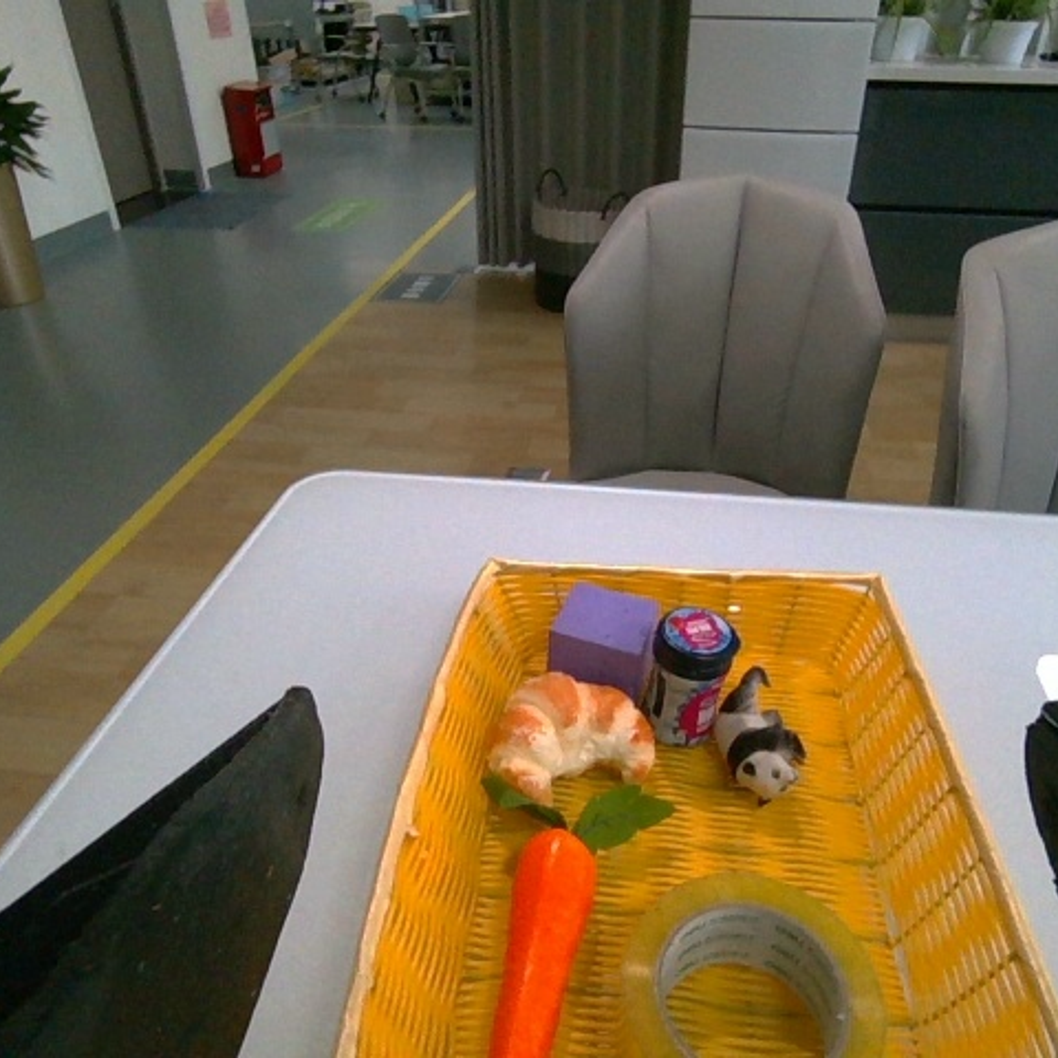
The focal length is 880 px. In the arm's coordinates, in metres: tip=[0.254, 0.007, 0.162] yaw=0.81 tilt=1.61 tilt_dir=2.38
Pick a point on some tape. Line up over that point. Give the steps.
Tape: at (752, 968)
Spot straight below the gripper: below the image
Offset right in the image ≈ 0.080 m
Offset up in the image ≈ 0.195 m
Image right, in the arm's axes = (cos(yaw), sin(yaw)) = (cos(0.81), sin(0.81)) = (0.689, 0.724)
Image up, in the arm's axes = (-sin(yaw), cos(yaw)) = (-0.724, 0.689)
Move = offset right × image right + offset up × image up = 0.080 × (0.689, 0.724) + 0.195 × (-0.724, 0.689) = (-0.086, 0.192) m
Goal = tip + move = (0.254, 0.007) + (-0.086, 0.192) = (0.168, 0.199) m
Length of the move = √((-0.086)² + 0.192²) = 0.210 m
Lined up before the move (within 0.02 m)? 0.210 ≥ 0.02, so no
